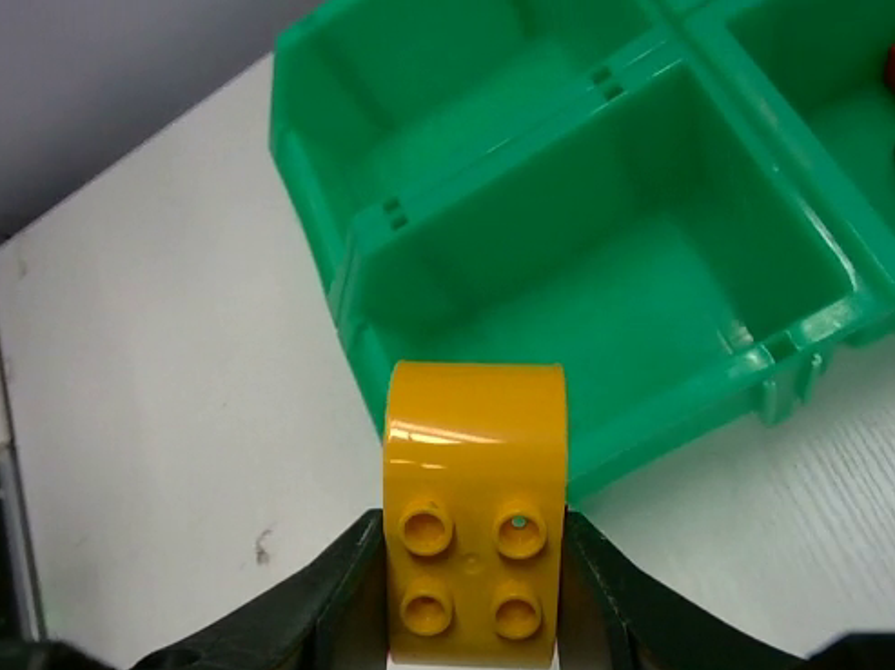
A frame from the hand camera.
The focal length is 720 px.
what length is the yellow lego at (x=474, y=433)

5.5 cm

Am I right that the yellow lego at (x=474, y=433) is wider than 2 cm? Answer yes or no.

Yes

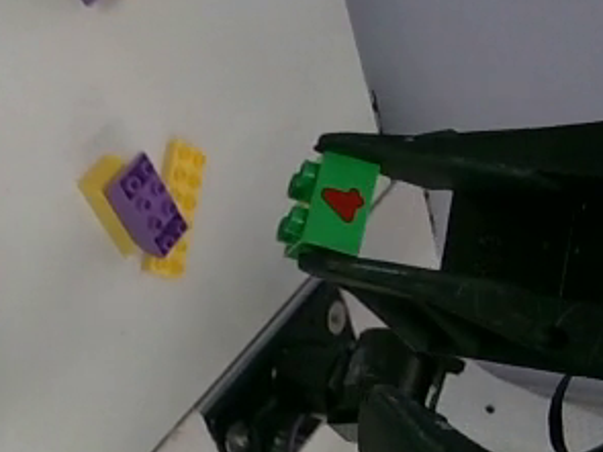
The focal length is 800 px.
Am I right that the purple brick at (x=142, y=201) is wider than 2.1 cm? Answer yes or no.

Yes

